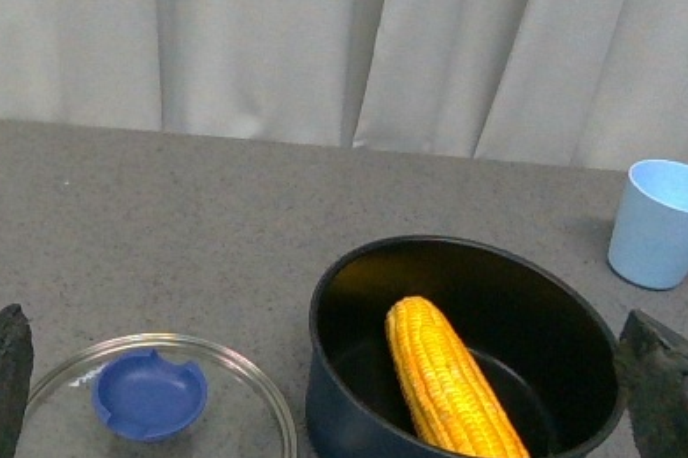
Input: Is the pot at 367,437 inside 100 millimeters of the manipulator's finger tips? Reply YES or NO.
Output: NO.
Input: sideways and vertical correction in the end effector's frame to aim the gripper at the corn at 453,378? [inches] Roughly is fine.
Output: 4 inches right and 8 inches down.
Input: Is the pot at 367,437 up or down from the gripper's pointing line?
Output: Down.
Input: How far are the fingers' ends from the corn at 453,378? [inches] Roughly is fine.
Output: Approximately 12 inches.
